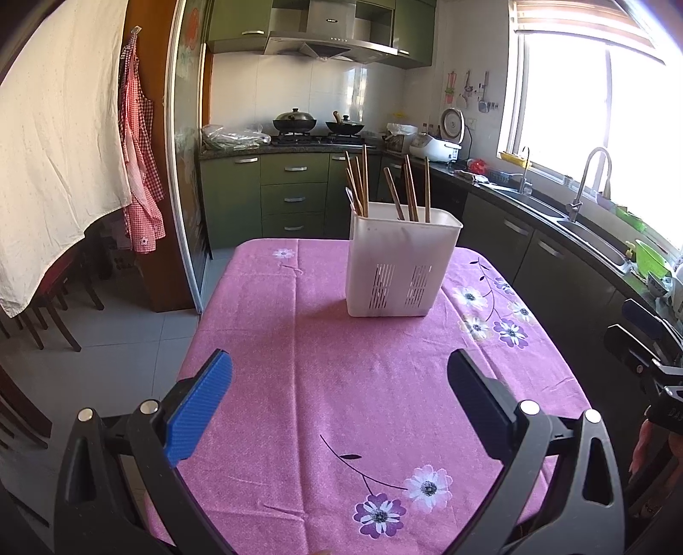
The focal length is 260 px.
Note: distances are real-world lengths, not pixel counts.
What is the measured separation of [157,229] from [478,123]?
207.6cm

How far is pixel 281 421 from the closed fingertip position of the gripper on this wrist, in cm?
17.3

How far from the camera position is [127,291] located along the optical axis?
1.406 meters

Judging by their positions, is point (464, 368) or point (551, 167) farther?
point (551, 167)

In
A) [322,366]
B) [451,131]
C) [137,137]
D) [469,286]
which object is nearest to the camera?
[322,366]

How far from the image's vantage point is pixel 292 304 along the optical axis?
40.4 cm

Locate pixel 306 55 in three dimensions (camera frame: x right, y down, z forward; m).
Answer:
(-0.267, -1.850, 1.564)

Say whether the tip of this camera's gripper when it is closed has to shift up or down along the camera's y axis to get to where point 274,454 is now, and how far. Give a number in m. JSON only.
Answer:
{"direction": "down", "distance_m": 0.138}

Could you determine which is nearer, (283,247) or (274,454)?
(274,454)

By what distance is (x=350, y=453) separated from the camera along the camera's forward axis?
8.72 inches

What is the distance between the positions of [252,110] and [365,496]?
7.597 feet

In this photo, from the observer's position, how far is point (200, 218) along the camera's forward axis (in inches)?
62.55

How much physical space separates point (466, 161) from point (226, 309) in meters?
1.837

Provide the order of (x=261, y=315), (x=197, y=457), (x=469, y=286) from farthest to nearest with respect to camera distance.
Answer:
1. (x=469, y=286)
2. (x=261, y=315)
3. (x=197, y=457)

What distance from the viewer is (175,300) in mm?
1286

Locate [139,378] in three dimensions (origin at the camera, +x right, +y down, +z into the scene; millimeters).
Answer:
(-963, 478, 928)

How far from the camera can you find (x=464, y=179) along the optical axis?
3.723 ft

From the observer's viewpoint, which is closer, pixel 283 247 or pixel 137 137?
pixel 283 247

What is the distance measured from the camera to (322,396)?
277 mm

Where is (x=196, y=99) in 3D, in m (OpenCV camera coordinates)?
(-0.939, -1.189, 1.235)

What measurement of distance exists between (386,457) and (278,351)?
0.616 ft

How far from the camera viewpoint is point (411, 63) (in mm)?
1599

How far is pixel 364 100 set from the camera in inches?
77.07

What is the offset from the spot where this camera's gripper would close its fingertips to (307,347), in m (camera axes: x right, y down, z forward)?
(-0.040, 0.054, 0.205)

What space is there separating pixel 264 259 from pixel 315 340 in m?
0.233

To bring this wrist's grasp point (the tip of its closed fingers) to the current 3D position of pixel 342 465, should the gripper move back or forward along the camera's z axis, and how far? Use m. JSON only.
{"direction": "forward", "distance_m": 0.079}

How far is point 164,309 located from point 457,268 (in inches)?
60.06
